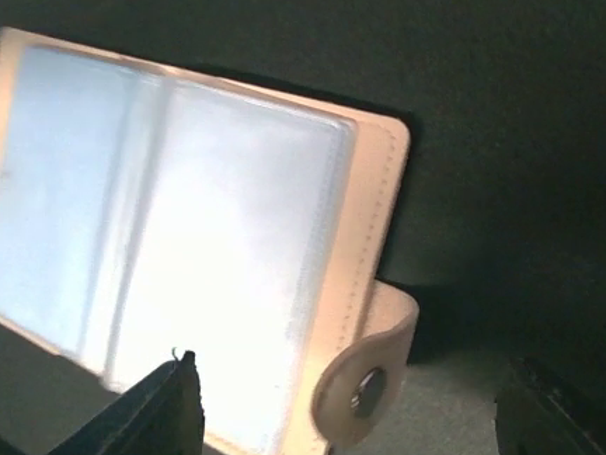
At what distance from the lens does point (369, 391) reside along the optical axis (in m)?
0.107

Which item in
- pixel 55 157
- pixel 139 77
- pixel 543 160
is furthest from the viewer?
pixel 55 157

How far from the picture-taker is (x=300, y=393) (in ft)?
0.494

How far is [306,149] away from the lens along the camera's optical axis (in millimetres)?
146

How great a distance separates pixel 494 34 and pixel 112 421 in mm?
112

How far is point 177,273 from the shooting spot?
0.168 meters

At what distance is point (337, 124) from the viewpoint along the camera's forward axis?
5.57 inches

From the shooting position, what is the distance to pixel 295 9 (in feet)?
0.493

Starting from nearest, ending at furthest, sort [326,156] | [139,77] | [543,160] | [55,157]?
[543,160]
[326,156]
[139,77]
[55,157]

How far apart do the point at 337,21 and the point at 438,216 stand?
0.193 ft

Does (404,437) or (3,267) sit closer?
(404,437)

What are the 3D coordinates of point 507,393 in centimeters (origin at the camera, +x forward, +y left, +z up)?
(9.0, -3.4, -2.7)

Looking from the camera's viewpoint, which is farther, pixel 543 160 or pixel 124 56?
pixel 124 56

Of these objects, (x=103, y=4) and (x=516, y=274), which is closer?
(x=516, y=274)

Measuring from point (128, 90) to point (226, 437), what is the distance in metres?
0.110

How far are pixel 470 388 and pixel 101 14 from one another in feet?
0.538

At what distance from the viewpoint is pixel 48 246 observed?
0.197 m

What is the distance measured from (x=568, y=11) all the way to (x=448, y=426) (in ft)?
0.334

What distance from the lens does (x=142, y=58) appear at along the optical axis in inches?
7.02

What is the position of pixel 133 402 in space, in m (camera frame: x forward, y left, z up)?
(0.077, 0.023, -0.024)

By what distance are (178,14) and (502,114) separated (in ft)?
0.342

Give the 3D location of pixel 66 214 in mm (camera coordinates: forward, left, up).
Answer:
(192, 81, 5)

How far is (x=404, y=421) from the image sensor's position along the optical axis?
141mm
